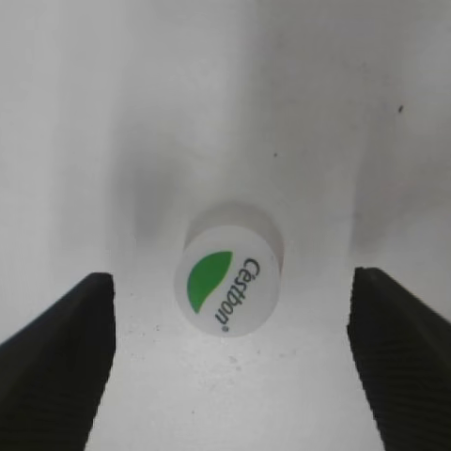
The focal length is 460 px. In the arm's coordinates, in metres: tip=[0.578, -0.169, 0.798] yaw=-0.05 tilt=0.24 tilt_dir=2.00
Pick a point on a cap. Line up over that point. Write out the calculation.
Cap: at (228, 280)
Going straight down, the gripper lands at: (237, 288)
Gap right in the picture ≈ -0.002 m
Gap up in the picture ≈ 0.002 m
Picture right, in the arm's axes = (cos(yaw), sin(yaw)) = (cos(-0.05), sin(-0.05)) = (0.999, -0.050)
Picture up, in the arm's axes = (-sin(yaw), cos(yaw)) = (0.050, 0.999)
Move = gap right × picture right + gap up × picture up = -0.002 × (0.999, -0.050) + 0.002 × (0.050, 0.999) = (-0.002, 0.002) m
Target = tip + move = (0.578, -0.169) + (-0.002, 0.002) = (0.576, -0.167) m
Length of the move = √((-0.002)² + 0.002²) = 0.003 m
Lined up before moving (within 0.02 m)? 0.003 < 0.02, so yes
